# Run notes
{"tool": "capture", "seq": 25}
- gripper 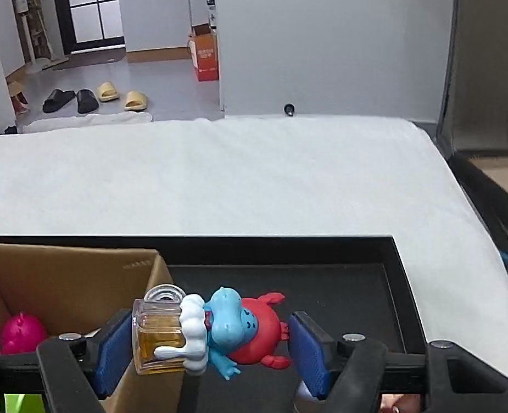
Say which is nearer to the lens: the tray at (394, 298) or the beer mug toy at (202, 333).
the beer mug toy

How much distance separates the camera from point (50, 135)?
0.678 m

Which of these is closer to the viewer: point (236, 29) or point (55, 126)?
point (236, 29)

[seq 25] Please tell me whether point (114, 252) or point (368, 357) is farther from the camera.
point (114, 252)

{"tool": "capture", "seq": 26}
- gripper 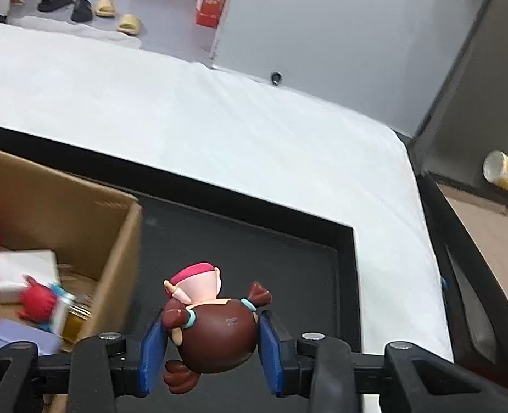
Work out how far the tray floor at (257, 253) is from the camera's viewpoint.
0.391 m

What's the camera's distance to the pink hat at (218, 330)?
0.122 m

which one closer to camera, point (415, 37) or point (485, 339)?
point (485, 339)

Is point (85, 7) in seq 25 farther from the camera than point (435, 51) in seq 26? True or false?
true

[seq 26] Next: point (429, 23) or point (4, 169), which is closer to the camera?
point (4, 169)

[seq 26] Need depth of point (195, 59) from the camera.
1.802 m

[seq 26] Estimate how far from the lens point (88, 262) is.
0.295 m

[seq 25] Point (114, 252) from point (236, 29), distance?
1.451 m

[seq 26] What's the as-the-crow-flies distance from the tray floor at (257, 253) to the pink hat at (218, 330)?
0.270 m

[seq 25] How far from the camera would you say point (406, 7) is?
1.382 m

